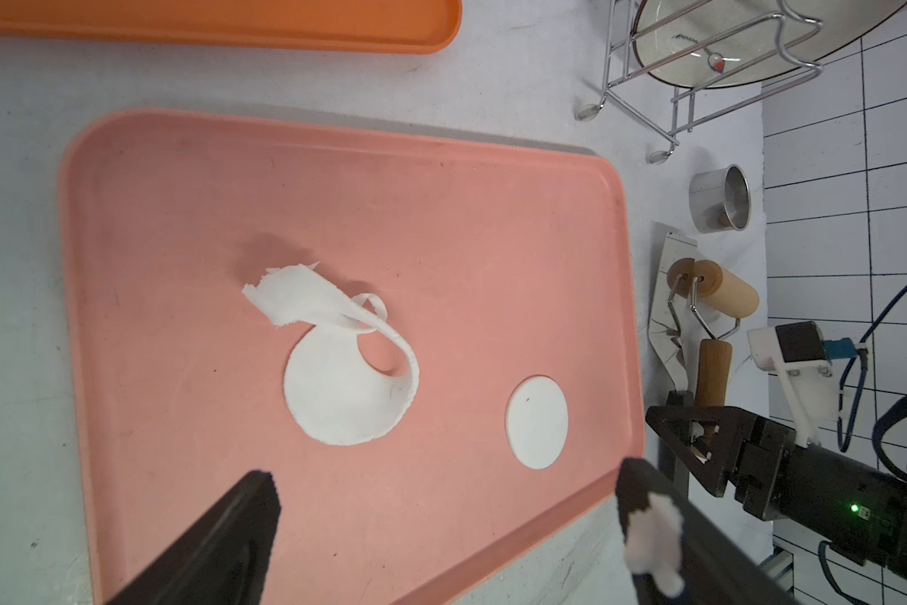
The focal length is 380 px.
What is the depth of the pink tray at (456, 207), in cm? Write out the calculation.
Actual span ≈ 39.9 cm
Edge pixels: (72, 357), (638, 357)
Span in the image = 638 − 72 = 566 px
Depth = focal length × actual span ÷ span in the image = 380 × 39.9 ÷ 566 = 26.8 cm
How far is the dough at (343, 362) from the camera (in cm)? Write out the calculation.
Actual span ≈ 9.8 cm
Edge pixels: (306, 266), (374, 439)
Span in the image = √((374 − 306)² + (439 − 266)²) = 186 px
Depth = focal length × actual span ÷ span in the image = 380 × 9.8 ÷ 186 = 20.0 cm
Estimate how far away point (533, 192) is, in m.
0.31
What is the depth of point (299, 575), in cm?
20.1
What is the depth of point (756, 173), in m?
0.58
